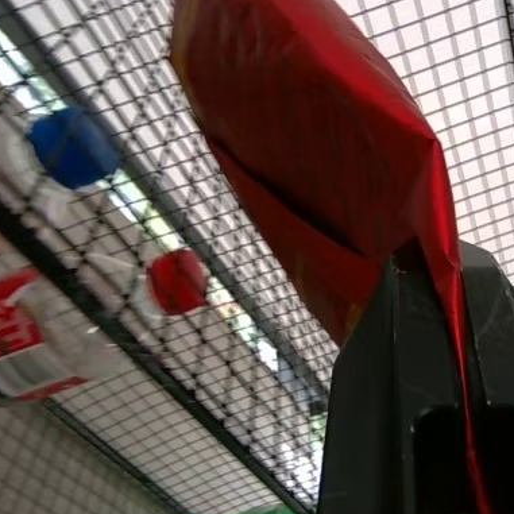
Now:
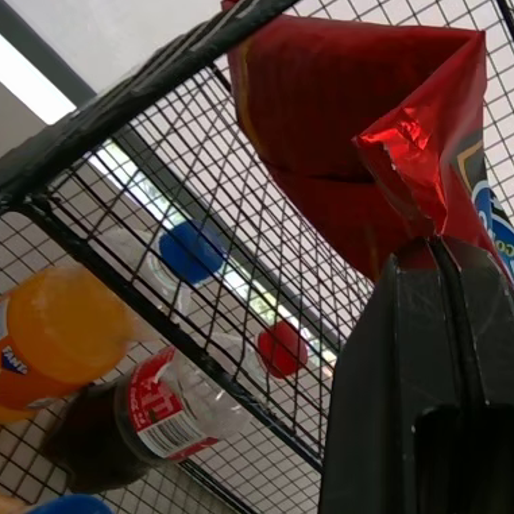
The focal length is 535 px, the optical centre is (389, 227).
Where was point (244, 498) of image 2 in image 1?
[113, 441]
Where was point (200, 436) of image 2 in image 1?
[64, 374]
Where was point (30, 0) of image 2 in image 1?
out of view
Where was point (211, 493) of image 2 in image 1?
[72, 434]
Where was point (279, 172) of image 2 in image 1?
moved
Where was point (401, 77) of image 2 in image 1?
moved
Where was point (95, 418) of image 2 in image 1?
out of view
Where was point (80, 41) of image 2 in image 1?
out of view
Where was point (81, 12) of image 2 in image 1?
out of view
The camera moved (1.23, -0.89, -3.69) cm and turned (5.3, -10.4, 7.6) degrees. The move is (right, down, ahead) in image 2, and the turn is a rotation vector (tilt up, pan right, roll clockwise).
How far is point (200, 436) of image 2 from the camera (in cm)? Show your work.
Same point in image 1: (64, 374)
Lens distortion: too large to triangulate
Estimated depth ≈ 29.2 cm
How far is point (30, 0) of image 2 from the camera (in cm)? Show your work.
Same point in image 1: out of view, so can't triangulate
Estimated depth ≈ 48.6 cm
